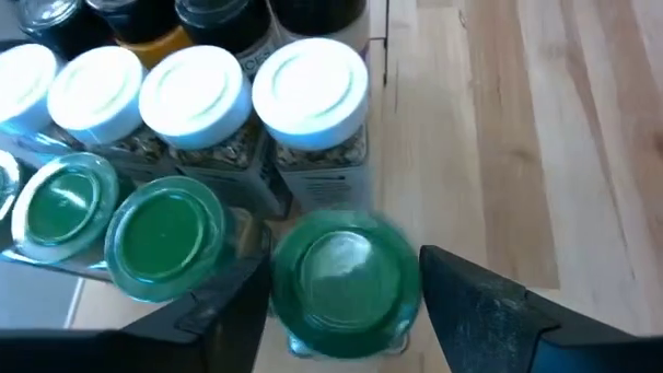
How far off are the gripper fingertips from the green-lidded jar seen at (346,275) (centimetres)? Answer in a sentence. The green-lidded jar seen at (346,275) is 1.0 centimeters away.
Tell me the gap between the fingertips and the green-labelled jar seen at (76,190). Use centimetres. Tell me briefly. 10.7 centimeters in a straight line.
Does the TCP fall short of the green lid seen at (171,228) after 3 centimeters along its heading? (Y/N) N
